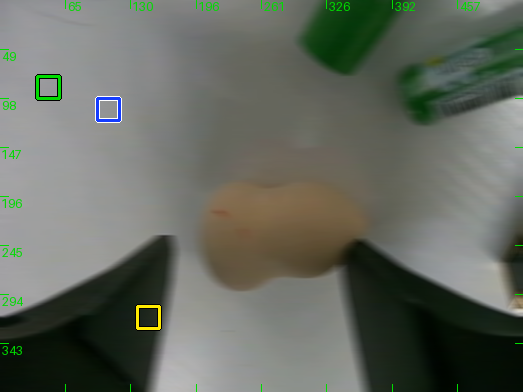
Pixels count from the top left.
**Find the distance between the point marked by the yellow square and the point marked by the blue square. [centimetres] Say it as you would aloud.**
nine centimetres

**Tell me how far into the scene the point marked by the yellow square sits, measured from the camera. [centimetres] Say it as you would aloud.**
twelve centimetres

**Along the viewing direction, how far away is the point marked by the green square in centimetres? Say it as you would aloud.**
seventeen centimetres

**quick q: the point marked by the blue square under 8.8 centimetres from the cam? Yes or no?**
no

